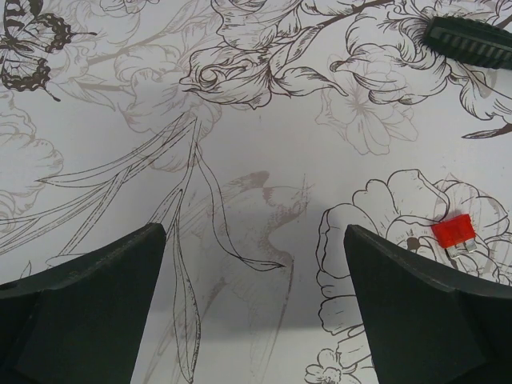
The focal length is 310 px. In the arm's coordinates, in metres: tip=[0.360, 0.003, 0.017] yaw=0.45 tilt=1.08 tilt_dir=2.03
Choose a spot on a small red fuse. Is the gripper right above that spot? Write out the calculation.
Small red fuse: pixel (454, 234)
Spot straight below the gripper: (245, 232)
Offset right in the picture ≈ 0.106 m
Offset up in the picture ≈ -0.002 m
Picture right, in the arm's axes = (cos(yaw), sin(yaw)) = (cos(0.45), sin(0.45)) = (0.900, 0.435)
Picture up, in the arm's axes = (-sin(yaw), cos(yaw)) = (-0.435, 0.900)
Move = offset right * picture right + offset up * picture up = 0.106 * (0.900, 0.435) + (-0.002) * (-0.435, 0.900) = (0.096, 0.044) m
New position = tip + move = (0.360, 0.003) + (0.096, 0.044) = (0.456, 0.047) m
Length of the move = sqrt(0.096^2 + 0.044^2) = 0.106 m
Lined up (within 0.02 m)? 0.106 >= 0.02, so no
